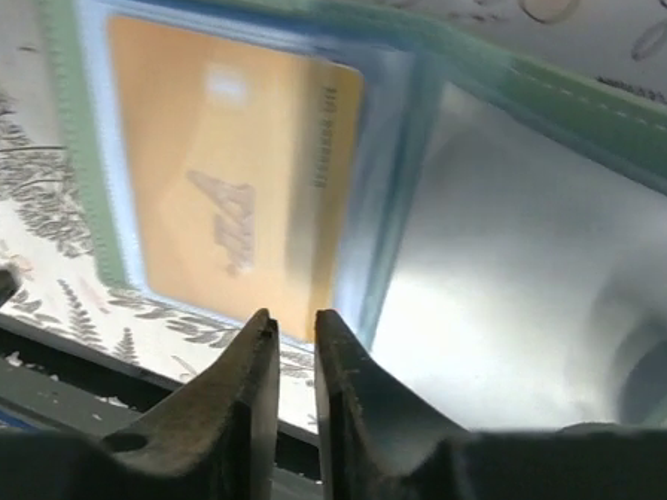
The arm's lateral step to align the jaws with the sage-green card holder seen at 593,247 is 0.059 metres to the right.
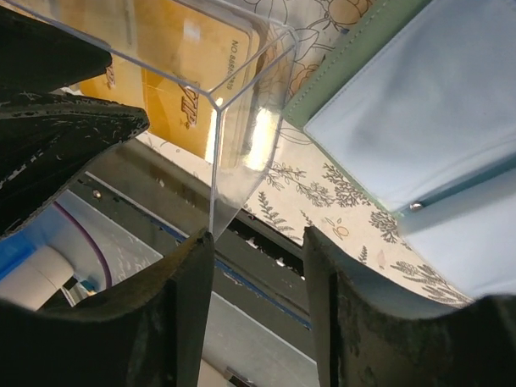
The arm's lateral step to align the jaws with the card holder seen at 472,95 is 0.079 metres to the right.
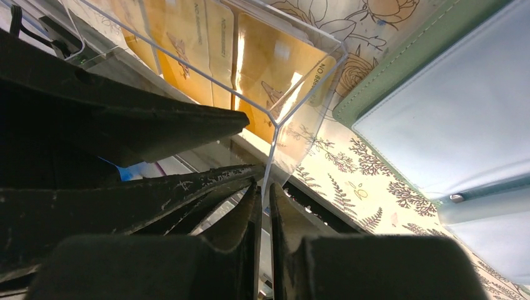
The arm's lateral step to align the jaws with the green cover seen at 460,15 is 0.069 metres to the right.
